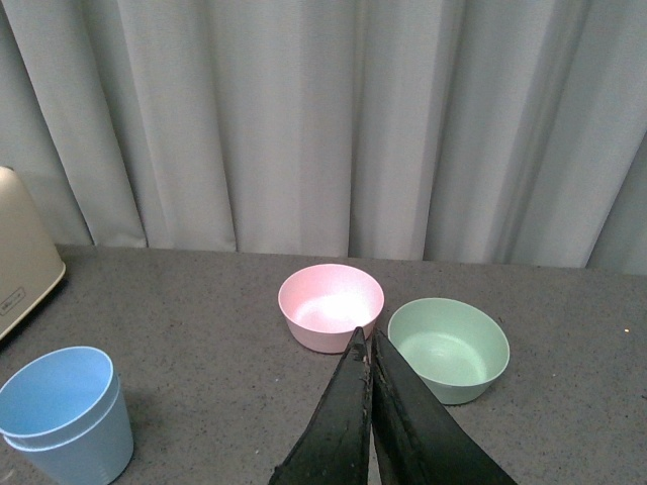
depth of the point at <197, 100>
In millimeters, please. 483 mm
Compute the depth of the point at <250, 116> in camera coordinates. In millimeters, please. 508 mm
I need the actual distance from the point at <102, 287> to the point at <528, 59>, not the on-screen one. In millimeters, please. 605 mm
Please estimate how far the point at <250, 116> lies from the point at <307, 49>. In millimeters, please. 113 mm
What distance separates the point at <307, 49> from the camera? In millimeters, please. 444 mm
